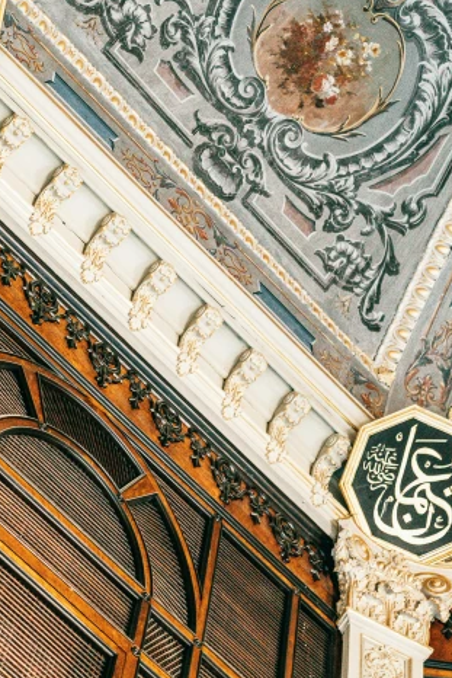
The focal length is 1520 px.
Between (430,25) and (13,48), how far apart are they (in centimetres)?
285

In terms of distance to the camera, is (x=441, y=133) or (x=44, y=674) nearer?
(x=44, y=674)

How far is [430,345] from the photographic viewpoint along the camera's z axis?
407 inches

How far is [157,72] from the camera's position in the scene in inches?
372

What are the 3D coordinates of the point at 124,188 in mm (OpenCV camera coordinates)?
(-611, -903, 9111)

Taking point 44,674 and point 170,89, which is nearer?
point 44,674

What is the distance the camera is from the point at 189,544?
8625 mm

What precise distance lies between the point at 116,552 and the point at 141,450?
2.46 feet

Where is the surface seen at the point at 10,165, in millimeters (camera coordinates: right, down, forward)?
(-1243, -1003, 8758)

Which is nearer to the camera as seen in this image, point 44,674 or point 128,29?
point 44,674

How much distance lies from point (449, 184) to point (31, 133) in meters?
3.01

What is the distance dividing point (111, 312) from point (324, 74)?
2.27 m

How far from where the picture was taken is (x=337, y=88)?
32.7 ft

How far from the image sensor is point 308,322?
9925mm

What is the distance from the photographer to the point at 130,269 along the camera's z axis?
9.17m

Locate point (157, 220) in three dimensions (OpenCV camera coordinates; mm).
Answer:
(-415, -719, 9231)

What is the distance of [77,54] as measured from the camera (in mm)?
9130

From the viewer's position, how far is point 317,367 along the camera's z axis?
9.74 m

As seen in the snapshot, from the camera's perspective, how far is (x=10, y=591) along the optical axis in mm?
7396

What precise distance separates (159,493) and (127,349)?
90 centimetres

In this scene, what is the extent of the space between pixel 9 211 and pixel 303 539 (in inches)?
106
